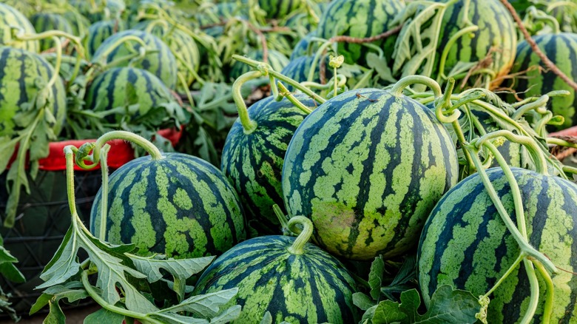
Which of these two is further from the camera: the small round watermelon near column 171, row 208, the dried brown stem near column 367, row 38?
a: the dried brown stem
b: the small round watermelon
a
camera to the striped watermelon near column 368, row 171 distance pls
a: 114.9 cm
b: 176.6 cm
a
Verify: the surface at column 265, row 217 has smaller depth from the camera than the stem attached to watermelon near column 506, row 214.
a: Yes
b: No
b
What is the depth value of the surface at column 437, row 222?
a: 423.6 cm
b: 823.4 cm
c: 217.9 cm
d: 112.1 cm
d
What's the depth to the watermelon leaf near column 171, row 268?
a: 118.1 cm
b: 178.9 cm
a
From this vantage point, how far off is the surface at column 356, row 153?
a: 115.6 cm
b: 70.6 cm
a
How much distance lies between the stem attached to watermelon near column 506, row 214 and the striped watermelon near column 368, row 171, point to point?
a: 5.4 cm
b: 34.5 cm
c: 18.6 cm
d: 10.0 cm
c
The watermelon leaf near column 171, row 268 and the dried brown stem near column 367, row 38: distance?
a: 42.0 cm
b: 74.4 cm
b
